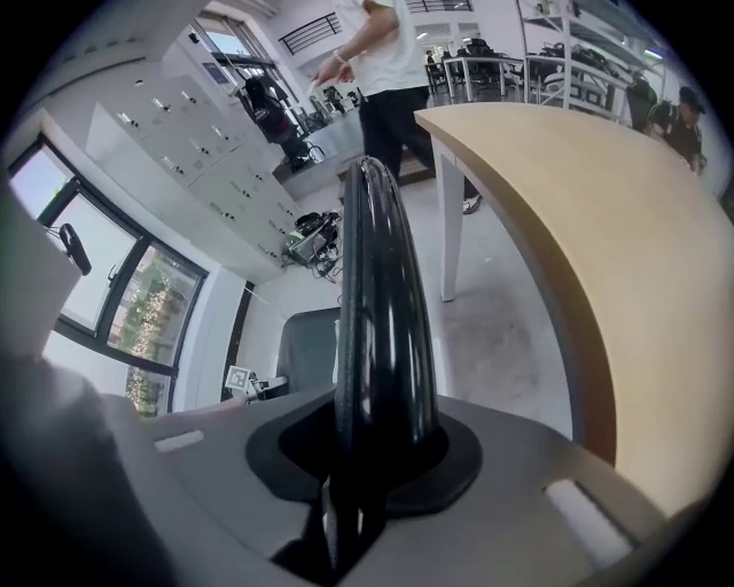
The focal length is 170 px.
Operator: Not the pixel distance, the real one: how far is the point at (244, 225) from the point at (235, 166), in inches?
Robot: 20.0 inches
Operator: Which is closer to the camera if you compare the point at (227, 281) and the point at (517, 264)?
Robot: the point at (517, 264)
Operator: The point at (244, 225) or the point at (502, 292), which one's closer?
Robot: the point at (502, 292)
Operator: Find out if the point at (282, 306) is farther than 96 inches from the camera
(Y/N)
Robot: N
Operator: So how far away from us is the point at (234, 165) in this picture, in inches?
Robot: 36.4 inches
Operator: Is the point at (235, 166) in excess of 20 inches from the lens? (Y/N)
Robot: Y
